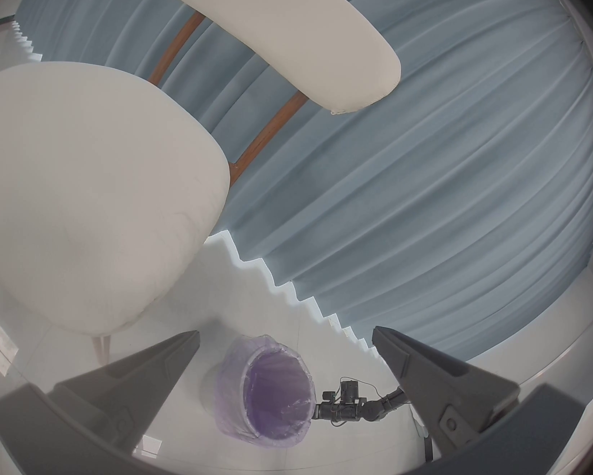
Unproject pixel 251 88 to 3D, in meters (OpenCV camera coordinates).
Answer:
(-0.112, -0.392, 0.402)

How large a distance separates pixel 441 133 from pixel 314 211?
52.8 centimetres

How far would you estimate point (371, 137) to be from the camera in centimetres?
49.7

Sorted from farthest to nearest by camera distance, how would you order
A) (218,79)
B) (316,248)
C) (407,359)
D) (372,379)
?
(372,379) → (316,248) → (218,79) → (407,359)

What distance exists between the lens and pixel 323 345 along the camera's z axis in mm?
901

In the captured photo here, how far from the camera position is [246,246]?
75.4cm

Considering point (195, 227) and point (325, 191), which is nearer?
point (195, 227)

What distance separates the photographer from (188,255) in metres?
0.161

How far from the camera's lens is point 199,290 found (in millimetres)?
565

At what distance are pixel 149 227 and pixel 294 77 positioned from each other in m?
0.309

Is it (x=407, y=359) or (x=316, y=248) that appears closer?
(x=407, y=359)

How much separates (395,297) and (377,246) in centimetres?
42.3

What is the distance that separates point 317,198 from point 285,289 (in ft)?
1.719

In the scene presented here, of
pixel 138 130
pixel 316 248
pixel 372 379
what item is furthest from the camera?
pixel 372 379

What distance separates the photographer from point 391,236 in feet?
2.303

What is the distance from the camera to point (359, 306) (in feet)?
3.377

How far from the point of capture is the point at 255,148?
369 millimetres

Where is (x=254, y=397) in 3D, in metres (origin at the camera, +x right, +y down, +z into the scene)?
(-0.108, 0.436, 0.403)

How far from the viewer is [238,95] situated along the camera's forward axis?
0.419 m

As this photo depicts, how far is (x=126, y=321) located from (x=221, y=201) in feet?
0.610

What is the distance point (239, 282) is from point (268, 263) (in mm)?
180

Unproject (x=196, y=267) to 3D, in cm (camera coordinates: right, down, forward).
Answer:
(-35.4, 10.8, 60.5)
